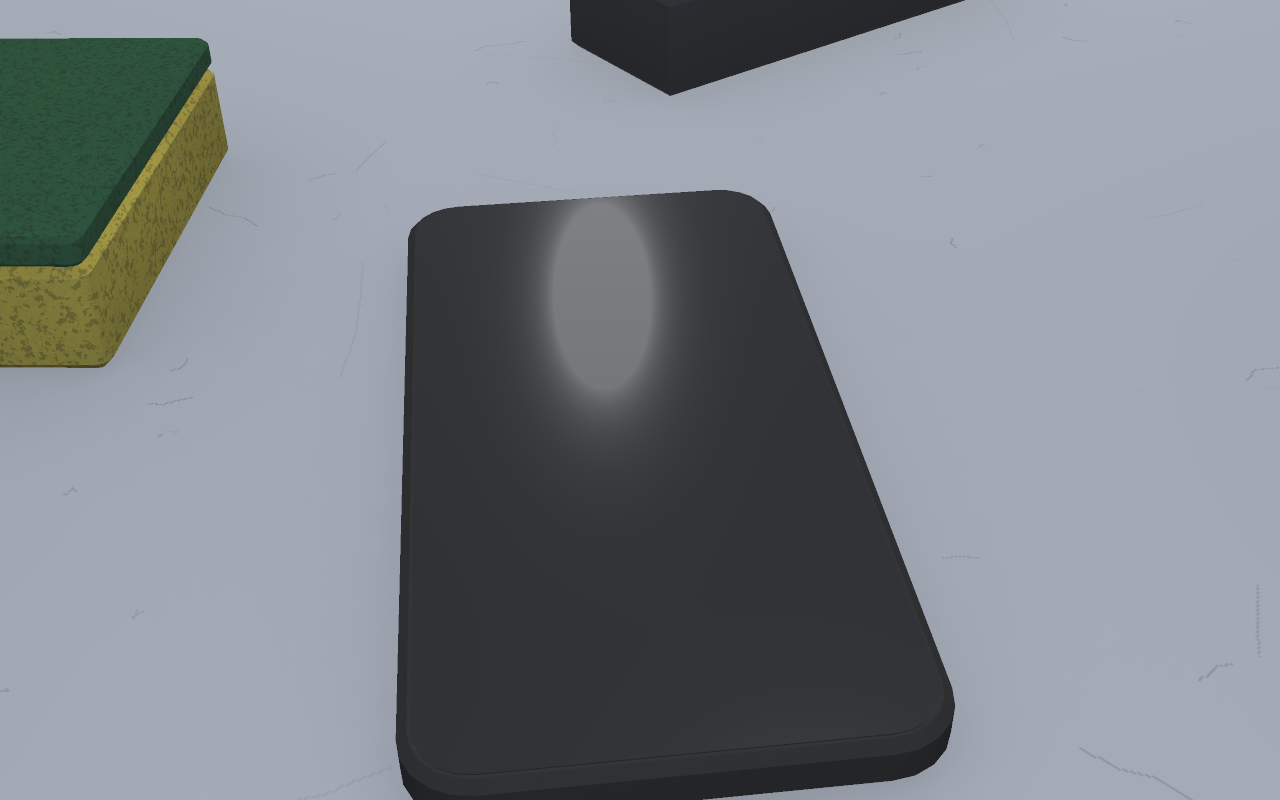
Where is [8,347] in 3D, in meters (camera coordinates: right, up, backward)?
(-0.114, 0.009, -0.268)

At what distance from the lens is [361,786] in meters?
0.194

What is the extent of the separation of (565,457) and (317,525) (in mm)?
41

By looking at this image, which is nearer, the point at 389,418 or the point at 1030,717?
the point at 1030,717

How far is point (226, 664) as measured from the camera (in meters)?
0.212

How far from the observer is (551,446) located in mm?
239

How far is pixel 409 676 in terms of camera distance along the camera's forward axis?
198 mm

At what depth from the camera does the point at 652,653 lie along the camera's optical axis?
0.201 m

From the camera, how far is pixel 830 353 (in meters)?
0.274

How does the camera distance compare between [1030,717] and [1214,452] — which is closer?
[1030,717]

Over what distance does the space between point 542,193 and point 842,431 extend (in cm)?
11.3

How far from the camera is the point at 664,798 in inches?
7.42

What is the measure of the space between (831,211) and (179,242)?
0.137 metres

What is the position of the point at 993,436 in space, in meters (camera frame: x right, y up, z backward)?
(0.060, -0.006, -0.253)

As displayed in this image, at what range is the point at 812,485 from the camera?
0.230 m

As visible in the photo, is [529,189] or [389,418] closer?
[389,418]

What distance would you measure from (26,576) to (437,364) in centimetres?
7.4
